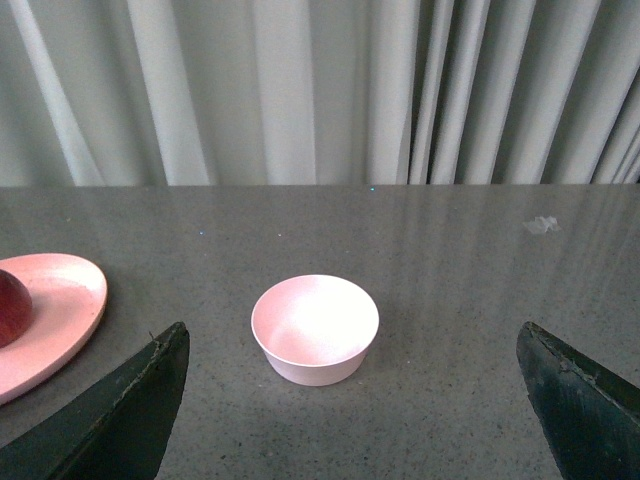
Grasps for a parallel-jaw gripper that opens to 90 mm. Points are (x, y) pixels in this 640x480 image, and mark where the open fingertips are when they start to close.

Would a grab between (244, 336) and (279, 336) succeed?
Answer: Yes

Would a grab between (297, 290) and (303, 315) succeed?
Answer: Yes

